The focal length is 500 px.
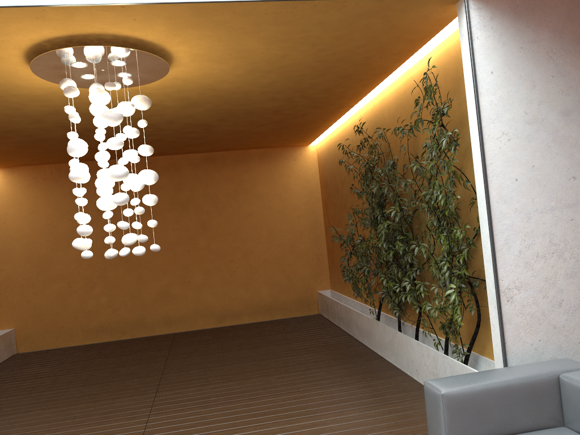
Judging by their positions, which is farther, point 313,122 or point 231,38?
point 313,122

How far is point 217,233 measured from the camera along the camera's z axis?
866 centimetres

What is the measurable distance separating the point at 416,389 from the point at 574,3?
331 cm

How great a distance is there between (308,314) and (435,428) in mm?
6241

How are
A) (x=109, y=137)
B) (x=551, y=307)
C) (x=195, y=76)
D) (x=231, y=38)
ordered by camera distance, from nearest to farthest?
(x=551, y=307)
(x=231, y=38)
(x=195, y=76)
(x=109, y=137)

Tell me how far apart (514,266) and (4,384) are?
600cm

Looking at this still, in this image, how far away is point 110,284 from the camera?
8.34m

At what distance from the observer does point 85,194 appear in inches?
328

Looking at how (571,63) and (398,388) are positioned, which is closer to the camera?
(571,63)

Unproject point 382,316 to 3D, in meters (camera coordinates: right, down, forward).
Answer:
(1.15, 1.24, 6.30)

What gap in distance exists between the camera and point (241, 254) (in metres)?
8.71

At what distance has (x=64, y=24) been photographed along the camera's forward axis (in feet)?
10.4

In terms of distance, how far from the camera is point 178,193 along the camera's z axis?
337 inches

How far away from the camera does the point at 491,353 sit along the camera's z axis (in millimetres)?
3898

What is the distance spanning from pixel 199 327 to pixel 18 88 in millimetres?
5252

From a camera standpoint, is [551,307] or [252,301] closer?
[551,307]

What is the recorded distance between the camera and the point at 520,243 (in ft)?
10.9

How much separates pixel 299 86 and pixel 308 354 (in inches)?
125

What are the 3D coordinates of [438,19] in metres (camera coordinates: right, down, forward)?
(1.10, -1.46, 3.71)

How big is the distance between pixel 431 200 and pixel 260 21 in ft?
6.36

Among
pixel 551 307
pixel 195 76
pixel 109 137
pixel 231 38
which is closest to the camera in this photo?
pixel 551 307

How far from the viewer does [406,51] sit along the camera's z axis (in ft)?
14.3

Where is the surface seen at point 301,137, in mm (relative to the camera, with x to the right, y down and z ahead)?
(188, -1289, 8138)
